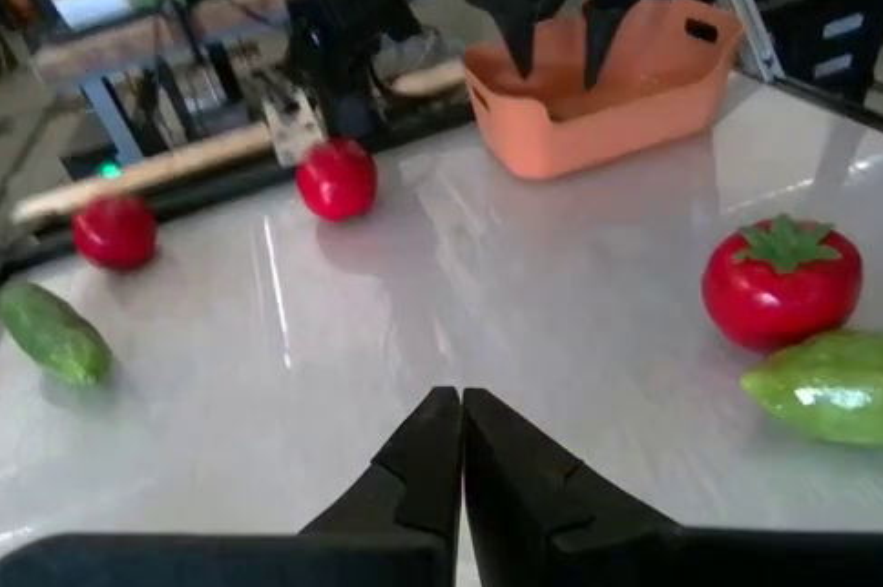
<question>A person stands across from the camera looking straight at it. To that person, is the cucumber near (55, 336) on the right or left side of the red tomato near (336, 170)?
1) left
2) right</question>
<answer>2</answer>
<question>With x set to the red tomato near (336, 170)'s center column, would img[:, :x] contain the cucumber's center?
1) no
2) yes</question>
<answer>2</answer>
